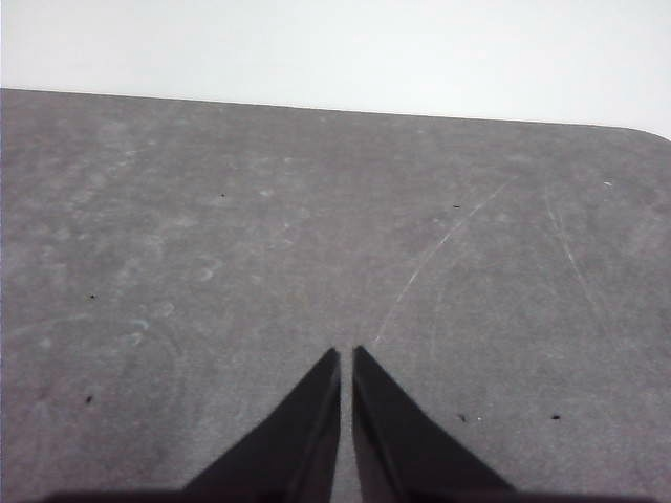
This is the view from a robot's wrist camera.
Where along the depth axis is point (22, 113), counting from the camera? About 0.578 meters.
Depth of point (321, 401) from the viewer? About 0.092 meters.
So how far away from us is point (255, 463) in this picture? About 0.073 meters.
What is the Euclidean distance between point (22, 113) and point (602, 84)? About 0.771 meters.
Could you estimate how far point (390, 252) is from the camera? About 0.388 meters.
